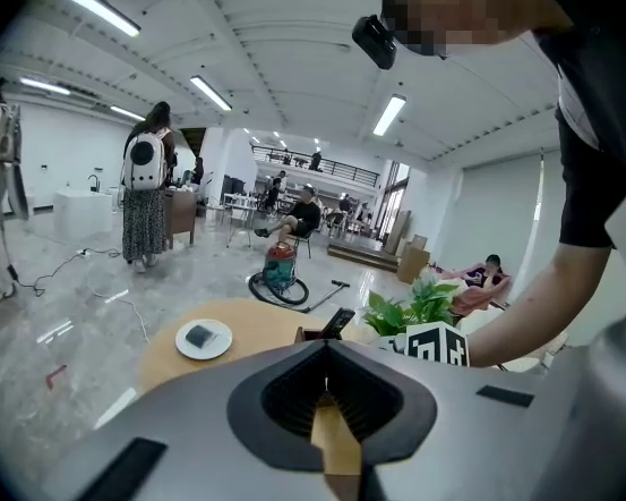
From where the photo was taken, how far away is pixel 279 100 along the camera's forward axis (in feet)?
9.145

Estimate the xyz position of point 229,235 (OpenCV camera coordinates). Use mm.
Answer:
(-1675, -313, 3270)

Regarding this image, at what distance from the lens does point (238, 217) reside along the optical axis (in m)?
4.171

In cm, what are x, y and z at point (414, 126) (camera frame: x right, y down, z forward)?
(182.3, -230.4, 246.3)

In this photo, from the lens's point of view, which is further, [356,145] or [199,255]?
[356,145]

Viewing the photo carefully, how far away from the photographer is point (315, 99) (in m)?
2.576

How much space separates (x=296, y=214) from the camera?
9.359 feet

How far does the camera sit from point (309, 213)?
109.02 inches

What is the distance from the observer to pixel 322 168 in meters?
5.005

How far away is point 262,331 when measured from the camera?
499 mm

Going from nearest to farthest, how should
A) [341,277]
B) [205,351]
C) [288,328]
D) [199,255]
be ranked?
[205,351], [288,328], [199,255], [341,277]

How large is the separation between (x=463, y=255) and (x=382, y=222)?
9.458ft

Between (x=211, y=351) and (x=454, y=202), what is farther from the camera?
(x=454, y=202)

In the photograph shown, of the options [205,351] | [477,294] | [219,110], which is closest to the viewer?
[205,351]

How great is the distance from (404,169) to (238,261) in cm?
518.6

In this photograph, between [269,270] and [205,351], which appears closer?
[205,351]

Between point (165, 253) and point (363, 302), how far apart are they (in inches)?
97.94

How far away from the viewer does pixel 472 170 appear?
239.5 cm

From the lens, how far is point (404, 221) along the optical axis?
4.195m

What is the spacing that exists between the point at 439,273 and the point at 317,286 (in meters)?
2.108

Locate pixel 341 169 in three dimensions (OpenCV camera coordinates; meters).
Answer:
(0.849, -2.507, 4.986)

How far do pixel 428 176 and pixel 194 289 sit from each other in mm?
5046

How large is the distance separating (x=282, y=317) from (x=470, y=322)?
186.8 centimetres
